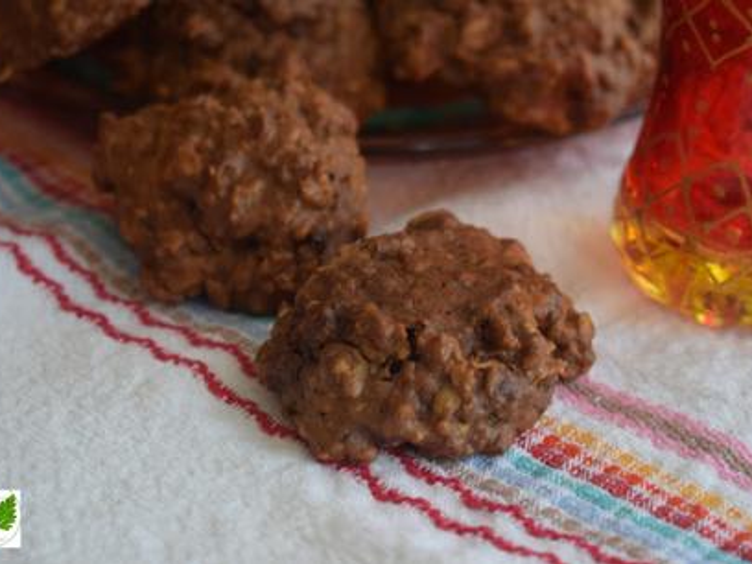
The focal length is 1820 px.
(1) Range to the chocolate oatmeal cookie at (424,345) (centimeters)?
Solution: Depth: 32.5 cm.
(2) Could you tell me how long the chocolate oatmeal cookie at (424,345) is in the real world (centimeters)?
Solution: Roughly 6.0 cm.
